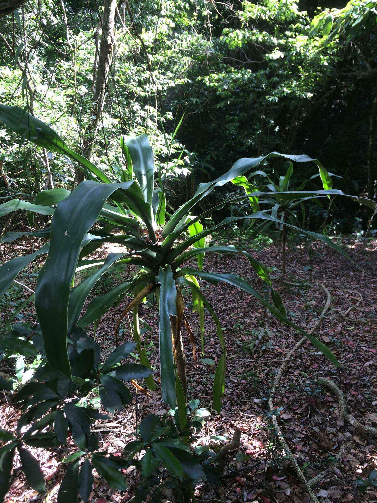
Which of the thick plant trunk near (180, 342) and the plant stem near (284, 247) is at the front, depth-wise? Of the thick plant trunk near (180, 342) and the plant stem near (284, 247), nearest the camera position is the thick plant trunk.
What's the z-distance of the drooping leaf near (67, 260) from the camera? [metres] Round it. The range from the camera to the drooping leaf near (67, 260) is 0.85 m.
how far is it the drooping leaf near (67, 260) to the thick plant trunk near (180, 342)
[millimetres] In the real scene, the drooping leaf near (67, 260) and the thick plant trunk near (180, 342) are separated by 763 mm, point to point.
